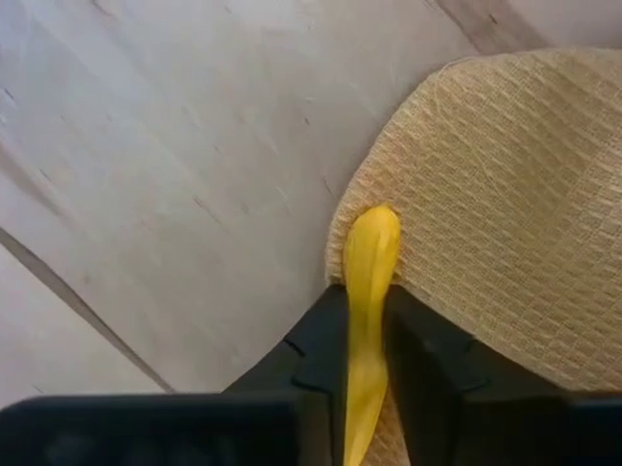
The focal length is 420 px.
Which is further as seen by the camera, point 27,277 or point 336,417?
point 27,277

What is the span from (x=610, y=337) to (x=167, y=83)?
0.12 m

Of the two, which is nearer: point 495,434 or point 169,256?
point 495,434

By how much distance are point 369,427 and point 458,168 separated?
0.227 feet

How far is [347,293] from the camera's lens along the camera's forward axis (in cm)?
10.3

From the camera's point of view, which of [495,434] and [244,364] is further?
[244,364]

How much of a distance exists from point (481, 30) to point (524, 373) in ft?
0.31

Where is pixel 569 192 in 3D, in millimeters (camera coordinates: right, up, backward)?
(60, 9, -94)

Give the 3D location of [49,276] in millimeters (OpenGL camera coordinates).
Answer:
(-64, -11, -106)

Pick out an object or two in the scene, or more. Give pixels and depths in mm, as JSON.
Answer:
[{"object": "thin yellow banana", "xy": [366, 304], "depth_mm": 103}]

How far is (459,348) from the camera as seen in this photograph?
0.237 feet

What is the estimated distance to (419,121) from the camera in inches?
4.28

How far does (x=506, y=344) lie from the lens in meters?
0.10

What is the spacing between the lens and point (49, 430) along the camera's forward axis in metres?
0.04

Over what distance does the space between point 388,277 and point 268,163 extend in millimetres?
42

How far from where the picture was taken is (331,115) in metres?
0.11

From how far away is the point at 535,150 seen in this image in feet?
0.32

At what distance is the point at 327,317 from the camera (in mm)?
86
